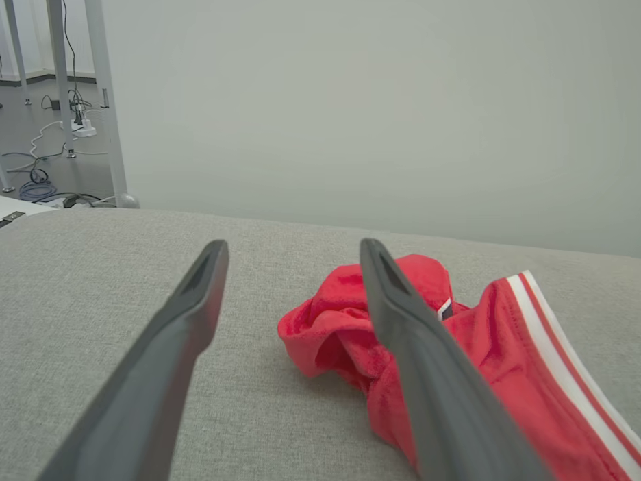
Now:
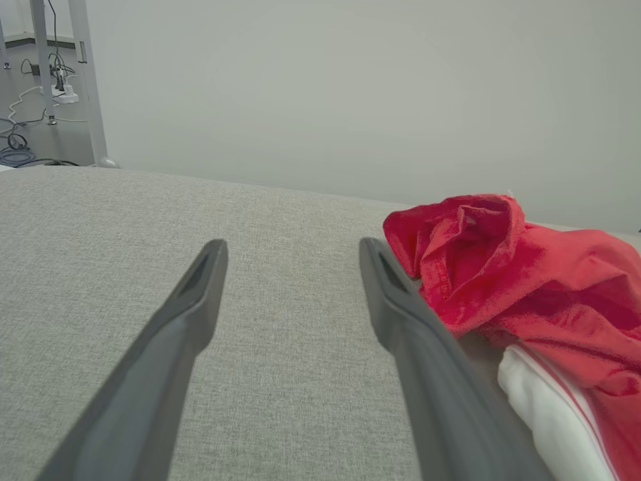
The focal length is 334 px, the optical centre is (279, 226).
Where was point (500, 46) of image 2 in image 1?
[500, 79]
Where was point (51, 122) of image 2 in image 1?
[70, 155]
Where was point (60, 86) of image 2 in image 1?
[79, 121]
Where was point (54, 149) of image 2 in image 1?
[74, 182]
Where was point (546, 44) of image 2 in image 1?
[545, 75]
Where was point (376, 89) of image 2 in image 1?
[381, 123]
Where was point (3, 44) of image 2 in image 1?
[24, 80]
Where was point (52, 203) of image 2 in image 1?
[82, 248]
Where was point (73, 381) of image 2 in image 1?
hidden
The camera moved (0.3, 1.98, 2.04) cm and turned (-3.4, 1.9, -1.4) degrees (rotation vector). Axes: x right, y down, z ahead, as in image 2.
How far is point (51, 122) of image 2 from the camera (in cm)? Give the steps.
In image 1: (70, 155)
Lens distortion: small
With the camera's turn undone = (70, 155) rotated by (3.4, -1.9, 1.4) degrees = (53, 127)
Disparity in y = 127 − 122 = 5 px, too small to triangulate
Estimated depth ≈ 141.2 cm
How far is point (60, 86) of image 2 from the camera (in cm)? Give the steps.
In image 1: (79, 121)
Lens distortion: small
With the camera's turn undone = (79, 121) rotated by (3.4, -1.9, 1.4) degrees = (62, 91)
Disparity in y = 91 − 86 = 5 px, too small to triangulate
Estimated depth ≈ 166.4 cm
